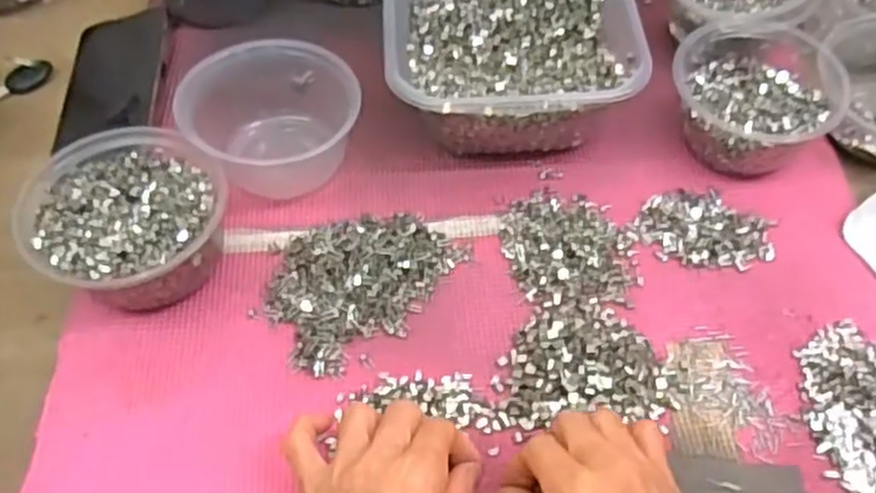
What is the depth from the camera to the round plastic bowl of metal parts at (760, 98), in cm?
53.3
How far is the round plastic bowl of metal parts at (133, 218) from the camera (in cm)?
46.3
